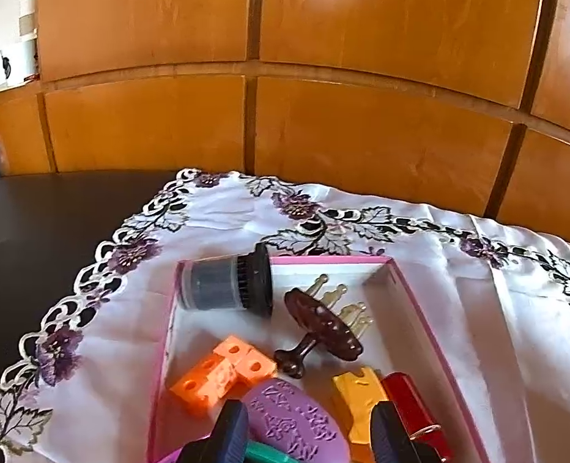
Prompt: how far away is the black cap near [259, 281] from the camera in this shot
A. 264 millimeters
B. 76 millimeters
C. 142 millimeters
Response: A

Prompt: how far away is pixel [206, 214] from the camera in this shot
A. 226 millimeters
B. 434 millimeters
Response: B

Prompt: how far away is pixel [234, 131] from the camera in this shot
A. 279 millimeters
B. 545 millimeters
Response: B

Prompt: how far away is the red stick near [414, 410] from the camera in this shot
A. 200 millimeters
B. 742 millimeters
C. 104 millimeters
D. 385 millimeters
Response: A

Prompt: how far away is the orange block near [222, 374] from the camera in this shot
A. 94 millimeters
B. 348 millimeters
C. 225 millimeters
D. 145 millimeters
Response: C

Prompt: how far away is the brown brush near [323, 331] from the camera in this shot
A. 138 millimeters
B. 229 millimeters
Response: B

